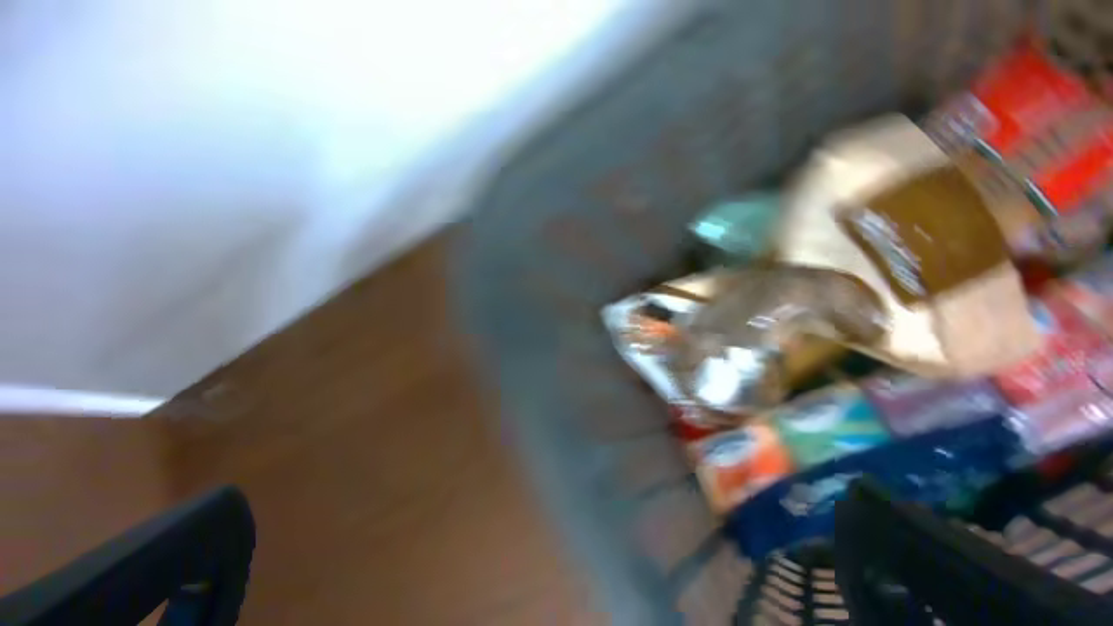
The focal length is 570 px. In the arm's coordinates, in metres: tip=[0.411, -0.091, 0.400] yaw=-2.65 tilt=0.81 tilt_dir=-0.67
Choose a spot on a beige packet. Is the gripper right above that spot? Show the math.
Beige packet: at (922, 244)
Spot straight below the gripper: (729, 485)
Error right in the picture ≈ 0.116 m
Error up in the picture ≈ 0.132 m
Picture right, in the arm's axes = (cos(yaw), sin(yaw)) = (cos(-2.65), sin(-2.65)) = (-0.882, -0.472)
Picture up, in the arm's axes = (-sin(yaw), cos(yaw)) = (0.472, -0.882)
Move = error right * picture right + error up * picture up = 0.116 * (-0.882, -0.472) + 0.132 * (0.472, -0.882) = (-0.040, -0.171) m
Target = tip + move = (0.411, -0.091) + (-0.040, -0.171) = (0.371, -0.262) m
Distance to move = sqrt((-0.040)^2 + (-0.171)^2) = 0.176 m
Lined up (within 0.02 m)? 0.176 >= 0.02, so no
